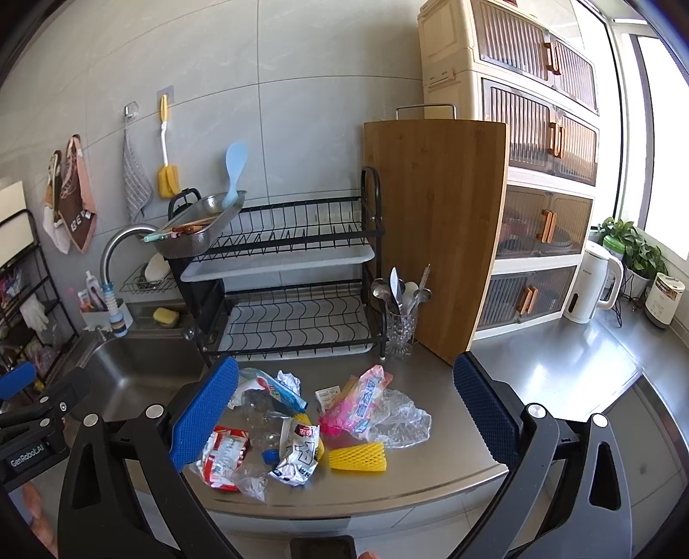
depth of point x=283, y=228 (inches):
26.1
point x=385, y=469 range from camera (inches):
13.4
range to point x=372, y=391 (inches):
17.6
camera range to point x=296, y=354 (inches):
22.0
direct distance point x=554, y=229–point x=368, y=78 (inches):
22.3
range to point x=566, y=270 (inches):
21.5
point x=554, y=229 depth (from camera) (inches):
18.7
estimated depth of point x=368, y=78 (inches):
19.0
